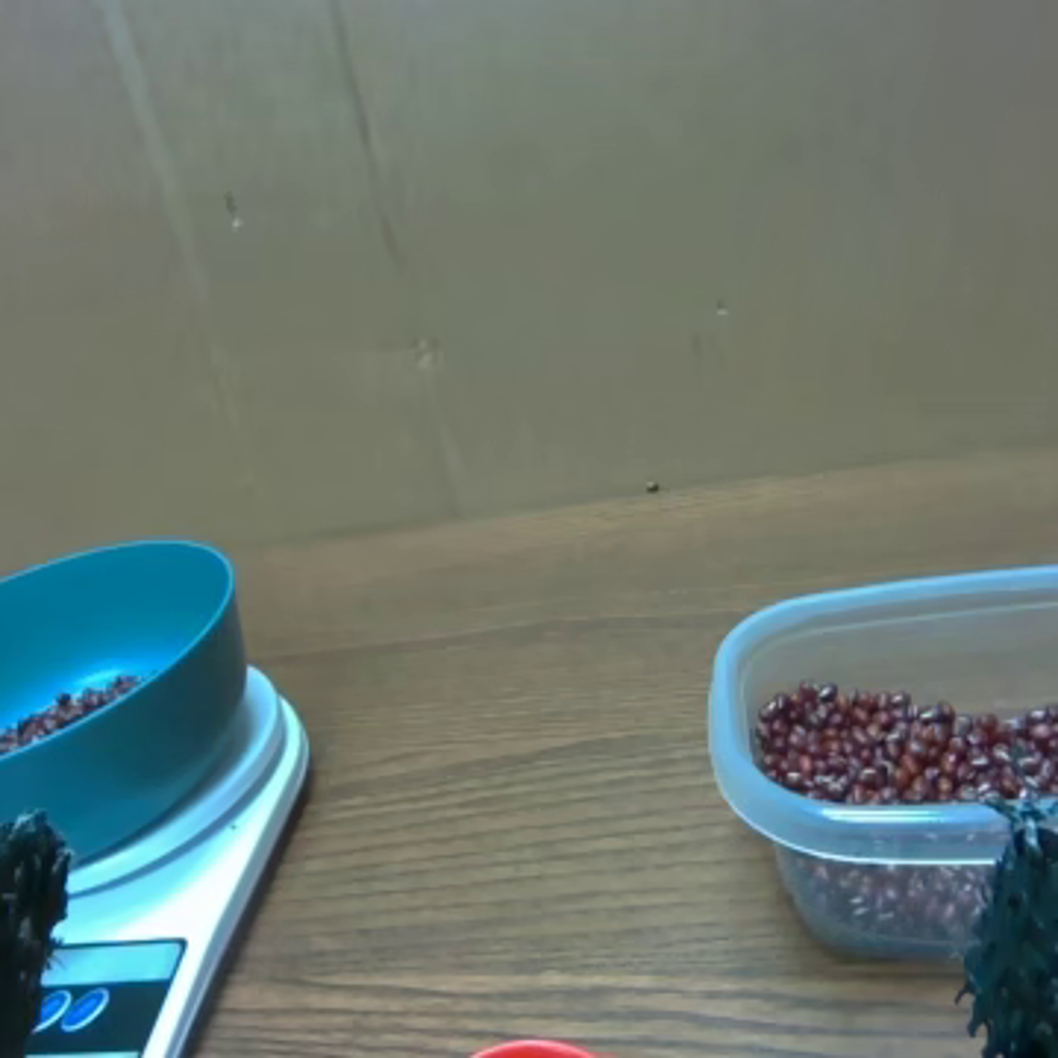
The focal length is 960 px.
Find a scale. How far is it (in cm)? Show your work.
Position in the image: (166, 894)
Edge pixels: (117, 850), (247, 912)
Size in the image = sqrt((247 - 117)^2 + (912 - 850)^2) = 144 px
Real size ≈ 5.5 cm
Depth = focal length * real size / size in the image = 960 * 5.5 / 144 = 36.7 cm
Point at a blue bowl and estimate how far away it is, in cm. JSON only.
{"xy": [124, 606], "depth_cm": 44.9}
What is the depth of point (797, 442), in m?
0.612
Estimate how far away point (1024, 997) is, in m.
0.089
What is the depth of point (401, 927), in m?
0.340
